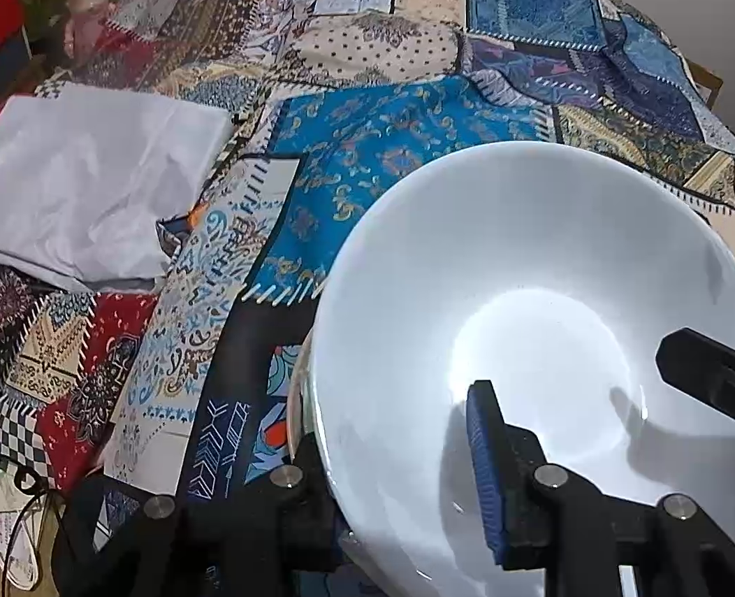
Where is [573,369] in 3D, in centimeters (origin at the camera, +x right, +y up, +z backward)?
(7.0, -2.5, -13.4)

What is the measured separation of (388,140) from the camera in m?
0.312

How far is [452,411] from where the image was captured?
0.410 feet

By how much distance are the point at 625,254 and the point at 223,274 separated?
0.779 ft

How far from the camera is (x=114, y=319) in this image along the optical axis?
0.334 meters

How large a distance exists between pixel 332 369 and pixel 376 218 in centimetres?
4.0

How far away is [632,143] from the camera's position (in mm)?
332

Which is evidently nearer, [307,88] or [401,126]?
[401,126]

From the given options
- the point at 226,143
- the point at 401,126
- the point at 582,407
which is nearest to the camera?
the point at 582,407

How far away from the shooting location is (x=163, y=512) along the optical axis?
0.226 feet

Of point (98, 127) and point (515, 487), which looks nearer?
point (515, 487)

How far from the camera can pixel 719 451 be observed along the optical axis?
10.3 centimetres

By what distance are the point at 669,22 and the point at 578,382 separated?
191.9 centimetres

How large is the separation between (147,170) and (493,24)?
60.7 cm

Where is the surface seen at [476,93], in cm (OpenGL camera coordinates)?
(10.1, 19.9, -37.2)

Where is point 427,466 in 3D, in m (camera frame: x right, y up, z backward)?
(0.016, -0.047, -0.113)

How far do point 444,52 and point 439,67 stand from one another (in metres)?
0.035

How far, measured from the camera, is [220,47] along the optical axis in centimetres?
69.4

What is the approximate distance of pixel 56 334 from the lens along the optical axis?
35.1 cm

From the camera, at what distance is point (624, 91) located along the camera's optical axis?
469mm

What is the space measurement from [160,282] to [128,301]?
0.331 feet

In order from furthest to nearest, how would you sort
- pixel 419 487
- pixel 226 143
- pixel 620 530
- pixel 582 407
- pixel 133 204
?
pixel 226 143, pixel 133 204, pixel 582 407, pixel 419 487, pixel 620 530

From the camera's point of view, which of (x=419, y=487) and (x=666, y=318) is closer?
(x=419, y=487)
